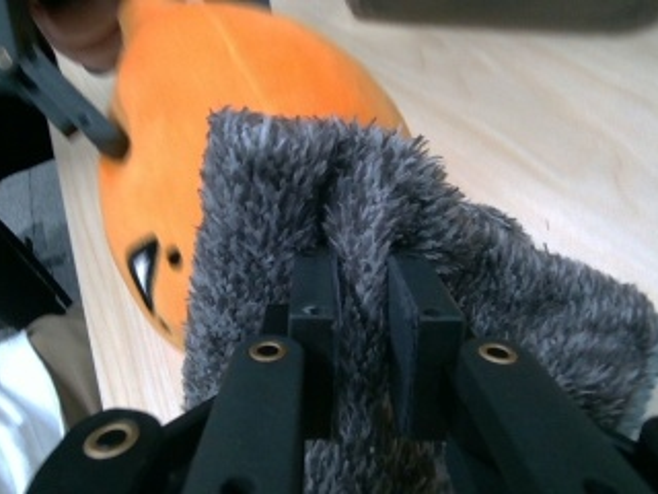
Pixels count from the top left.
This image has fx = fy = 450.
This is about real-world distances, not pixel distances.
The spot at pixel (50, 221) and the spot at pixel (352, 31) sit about 1.449m from each other.
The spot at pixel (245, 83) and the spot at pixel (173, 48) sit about 0.030m from each other.
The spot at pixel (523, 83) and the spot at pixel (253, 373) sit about 0.238m from each other.
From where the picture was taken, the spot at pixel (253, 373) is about 0.061m away.
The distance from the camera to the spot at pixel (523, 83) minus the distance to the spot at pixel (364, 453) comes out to 0.157m.
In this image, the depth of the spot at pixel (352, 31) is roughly 0.312m.
